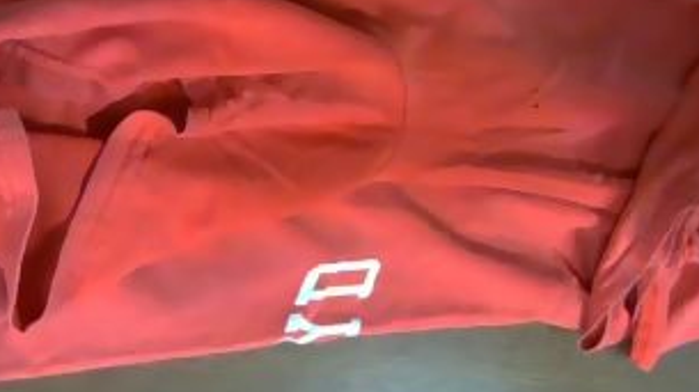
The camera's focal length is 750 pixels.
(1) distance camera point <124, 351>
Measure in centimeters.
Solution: 30.4 cm.
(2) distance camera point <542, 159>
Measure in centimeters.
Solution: 38.1 cm.
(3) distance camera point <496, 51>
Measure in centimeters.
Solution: 36.7 cm.
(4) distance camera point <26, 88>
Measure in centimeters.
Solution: 27.4 cm.
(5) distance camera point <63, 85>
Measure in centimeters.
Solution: 27.9 cm.
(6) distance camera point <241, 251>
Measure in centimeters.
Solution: 32.3 cm.
